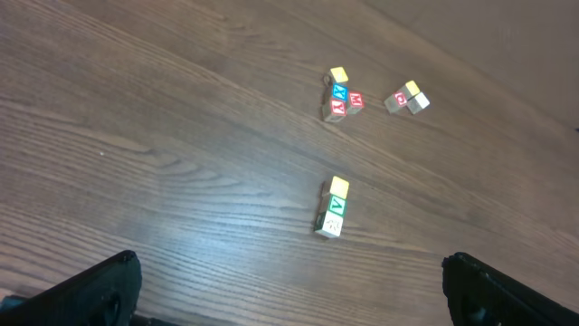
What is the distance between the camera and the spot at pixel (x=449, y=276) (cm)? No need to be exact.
9 centimeters

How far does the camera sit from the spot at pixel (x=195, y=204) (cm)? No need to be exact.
41 centimeters

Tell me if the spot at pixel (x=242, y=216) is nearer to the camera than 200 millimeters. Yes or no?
No

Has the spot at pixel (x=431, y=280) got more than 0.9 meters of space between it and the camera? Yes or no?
No

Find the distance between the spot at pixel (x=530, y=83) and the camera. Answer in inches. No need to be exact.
31 inches

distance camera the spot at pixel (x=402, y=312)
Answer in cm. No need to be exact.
48 centimeters

